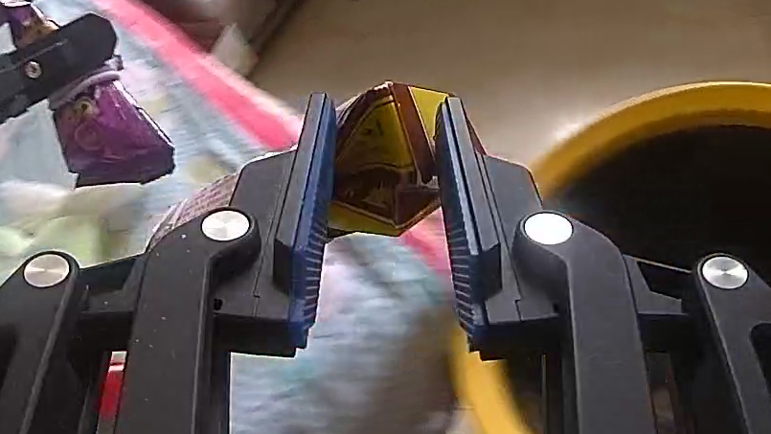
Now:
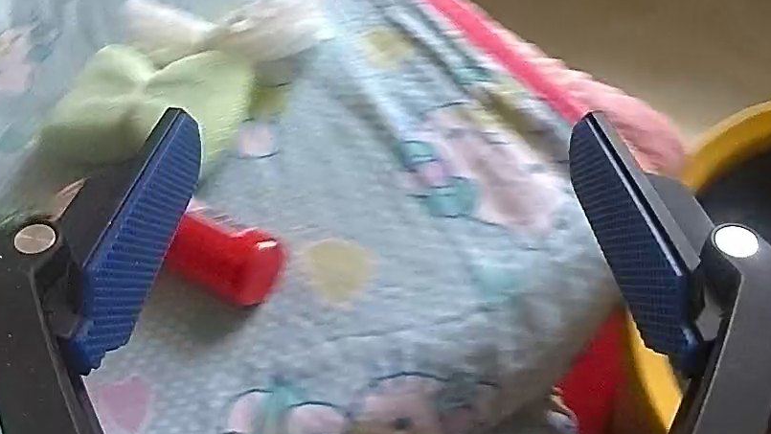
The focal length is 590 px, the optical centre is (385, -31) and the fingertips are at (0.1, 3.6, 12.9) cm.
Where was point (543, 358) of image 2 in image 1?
[359, 428]
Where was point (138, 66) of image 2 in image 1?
[16, 239]
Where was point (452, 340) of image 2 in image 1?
[260, 425]
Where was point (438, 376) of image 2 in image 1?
out of view
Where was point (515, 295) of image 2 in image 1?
[309, 380]
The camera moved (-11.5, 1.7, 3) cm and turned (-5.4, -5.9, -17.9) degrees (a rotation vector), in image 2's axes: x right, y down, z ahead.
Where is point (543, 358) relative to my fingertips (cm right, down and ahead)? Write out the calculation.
Same point in image 1: (359, 428)
Lens distortion: too large to triangulate
Estimated depth ~ 19.6 cm
Right of the camera ~ 6.5 cm
Down from the camera ~ 16.0 cm
From the fingertips = (right, down, depth) - fingertips = (6.5, 16.0, 19.6) - (0.1, 3.6, 12.9) = (6.4, 12.4, 6.7) cm
Would closing now pinch that exact spot? no
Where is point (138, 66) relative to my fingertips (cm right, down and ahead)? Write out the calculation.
Same point in image 1: (16, 239)
Lens distortion: too large to triangulate
Estimated depth ~ 31.9 cm
Right of the camera ~ -14.4 cm
Down from the camera ~ 5.7 cm
From the fingertips = (right, down, depth) - fingertips = (-14.4, 5.7, 31.9) - (0.1, 3.6, 12.9) = (-14.5, 2.1, 19.0) cm
Would closing now pinch that exact spot? no
